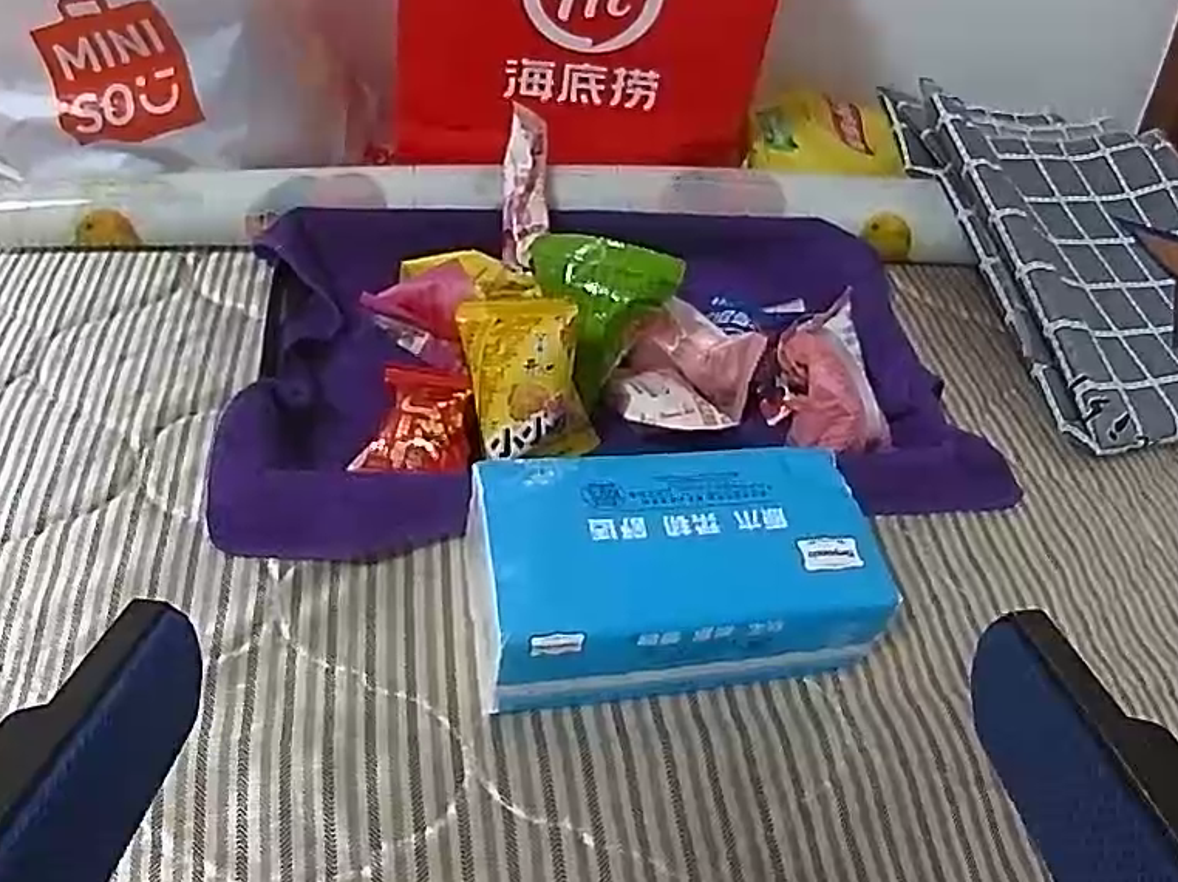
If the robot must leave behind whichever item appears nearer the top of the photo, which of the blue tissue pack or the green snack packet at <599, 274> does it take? The blue tissue pack.
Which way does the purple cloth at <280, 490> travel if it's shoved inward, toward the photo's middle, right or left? Right.
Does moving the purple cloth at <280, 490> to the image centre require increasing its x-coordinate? Yes.
